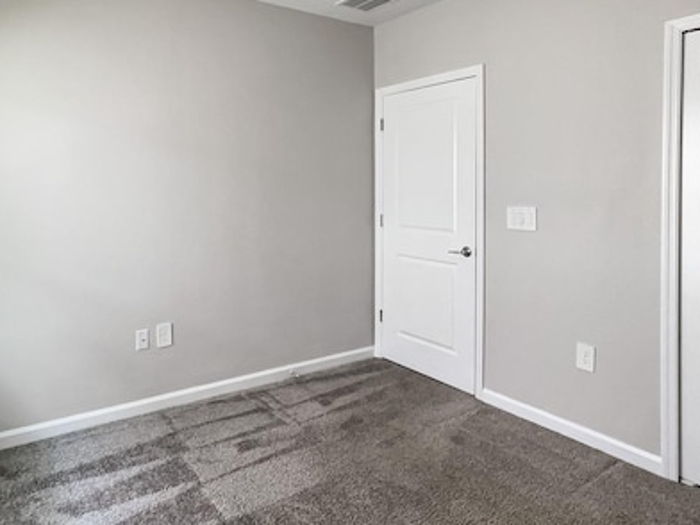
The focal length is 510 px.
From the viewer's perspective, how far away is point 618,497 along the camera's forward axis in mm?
2389

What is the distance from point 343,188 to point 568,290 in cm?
159

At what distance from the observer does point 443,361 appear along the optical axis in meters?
3.53

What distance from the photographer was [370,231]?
12.8 ft

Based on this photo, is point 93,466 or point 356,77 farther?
point 356,77

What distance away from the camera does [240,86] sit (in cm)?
310

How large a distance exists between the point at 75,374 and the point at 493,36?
2.99m

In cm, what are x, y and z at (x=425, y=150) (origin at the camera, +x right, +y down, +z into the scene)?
(48, -75, 350)

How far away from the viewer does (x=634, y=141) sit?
2594 millimetres

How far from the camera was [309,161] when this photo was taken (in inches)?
138

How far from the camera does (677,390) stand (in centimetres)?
255

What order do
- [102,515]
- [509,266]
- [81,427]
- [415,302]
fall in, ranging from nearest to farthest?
[102,515] → [81,427] → [509,266] → [415,302]

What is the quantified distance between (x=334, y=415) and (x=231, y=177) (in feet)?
5.06

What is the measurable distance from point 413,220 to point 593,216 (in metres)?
1.16

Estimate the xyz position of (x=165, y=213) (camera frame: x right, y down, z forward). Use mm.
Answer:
(-1071, -285, 2826)

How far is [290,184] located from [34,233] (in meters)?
1.61

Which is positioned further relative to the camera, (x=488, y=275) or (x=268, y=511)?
(x=488, y=275)

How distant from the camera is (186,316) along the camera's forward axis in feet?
9.77

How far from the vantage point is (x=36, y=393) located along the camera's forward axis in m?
2.44

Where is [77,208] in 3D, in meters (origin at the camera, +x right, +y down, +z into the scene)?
(-1.43, -0.29, 2.49)

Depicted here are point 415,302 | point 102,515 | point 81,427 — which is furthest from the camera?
point 415,302

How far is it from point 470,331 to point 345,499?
4.86ft

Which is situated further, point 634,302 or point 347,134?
point 347,134
